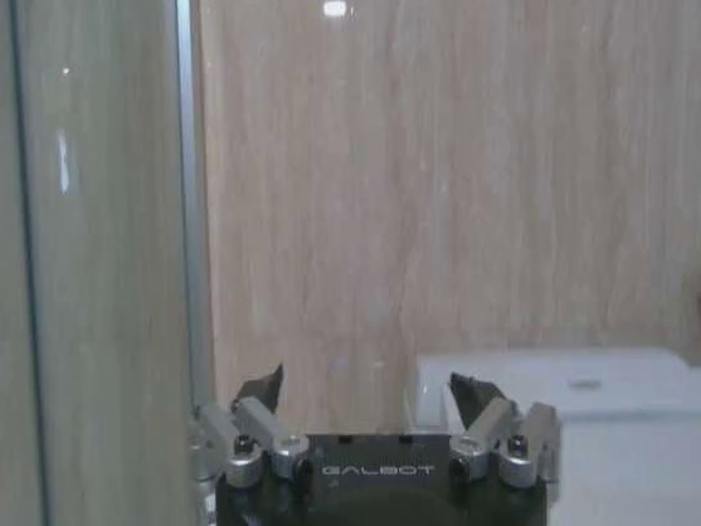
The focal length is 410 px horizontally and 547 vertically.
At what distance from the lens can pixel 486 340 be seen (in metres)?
0.706

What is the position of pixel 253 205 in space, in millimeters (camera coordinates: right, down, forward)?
(-173, -74, 714)

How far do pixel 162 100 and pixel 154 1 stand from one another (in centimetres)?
12.9

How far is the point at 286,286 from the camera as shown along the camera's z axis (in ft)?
2.334

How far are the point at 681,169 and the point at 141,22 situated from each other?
95.9 cm

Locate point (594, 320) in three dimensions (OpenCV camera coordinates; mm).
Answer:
(425, 76, 700)

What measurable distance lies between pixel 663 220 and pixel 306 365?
2.155ft

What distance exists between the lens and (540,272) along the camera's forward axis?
2.323 ft

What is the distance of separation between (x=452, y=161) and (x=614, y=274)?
1.050 ft

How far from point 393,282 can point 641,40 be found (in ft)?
1.804

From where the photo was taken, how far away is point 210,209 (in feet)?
2.336

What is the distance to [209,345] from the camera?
706 mm

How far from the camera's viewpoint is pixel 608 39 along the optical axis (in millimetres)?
713

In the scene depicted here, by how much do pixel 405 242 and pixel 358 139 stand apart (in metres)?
0.162

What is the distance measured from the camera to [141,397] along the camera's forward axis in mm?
736

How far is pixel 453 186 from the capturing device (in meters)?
0.719

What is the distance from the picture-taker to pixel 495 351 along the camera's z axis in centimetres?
70.4

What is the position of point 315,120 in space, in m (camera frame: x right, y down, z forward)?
(-0.065, -0.189, 0.721)
